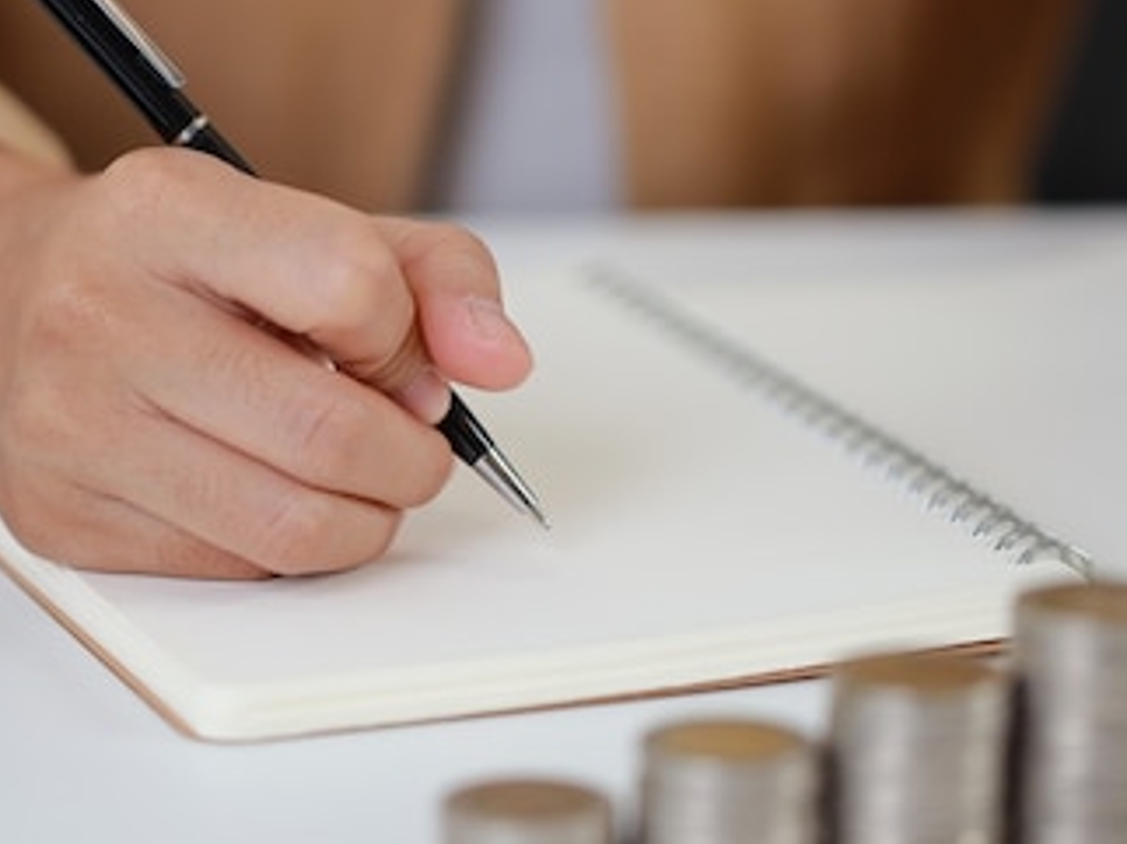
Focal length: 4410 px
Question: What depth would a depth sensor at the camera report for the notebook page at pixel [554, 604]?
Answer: 0.633 meters.

